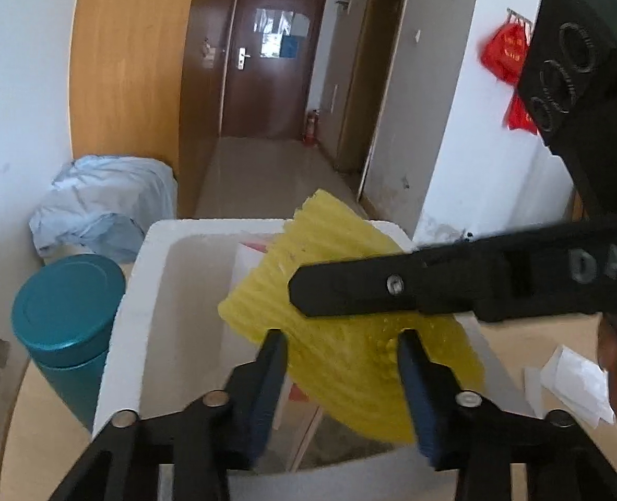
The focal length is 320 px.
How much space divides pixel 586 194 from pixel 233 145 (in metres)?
3.705

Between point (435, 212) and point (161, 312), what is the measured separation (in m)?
1.765

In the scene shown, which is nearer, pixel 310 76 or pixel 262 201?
pixel 262 201

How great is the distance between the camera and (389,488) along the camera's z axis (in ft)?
0.261

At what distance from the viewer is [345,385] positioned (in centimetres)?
11.5

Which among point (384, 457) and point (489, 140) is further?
point (489, 140)

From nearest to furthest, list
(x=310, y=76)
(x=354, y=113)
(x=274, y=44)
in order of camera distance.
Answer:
(x=354, y=113) < (x=274, y=44) < (x=310, y=76)

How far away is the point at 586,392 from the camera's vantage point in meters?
0.271

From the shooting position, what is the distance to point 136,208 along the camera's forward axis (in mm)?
1071

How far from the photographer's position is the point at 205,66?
181.5 cm

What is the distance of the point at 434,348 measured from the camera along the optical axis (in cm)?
11.1

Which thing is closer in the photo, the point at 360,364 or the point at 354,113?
the point at 360,364

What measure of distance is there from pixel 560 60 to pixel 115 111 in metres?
1.598

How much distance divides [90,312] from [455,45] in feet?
5.793

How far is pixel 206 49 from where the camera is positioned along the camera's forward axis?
5.732 ft

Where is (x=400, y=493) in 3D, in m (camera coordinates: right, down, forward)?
(0.027, 0.078, 0.078)

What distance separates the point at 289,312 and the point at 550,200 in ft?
8.075

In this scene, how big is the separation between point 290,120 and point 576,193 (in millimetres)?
3237

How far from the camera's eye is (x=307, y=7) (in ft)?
9.771

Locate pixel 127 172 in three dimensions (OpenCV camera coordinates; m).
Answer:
(-0.790, -0.333, 1.201)

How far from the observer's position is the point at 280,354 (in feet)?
0.340

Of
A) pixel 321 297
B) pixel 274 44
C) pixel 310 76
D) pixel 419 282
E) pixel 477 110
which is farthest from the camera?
pixel 310 76

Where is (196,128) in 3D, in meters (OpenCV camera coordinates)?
(-0.717, -0.760, 1.835)
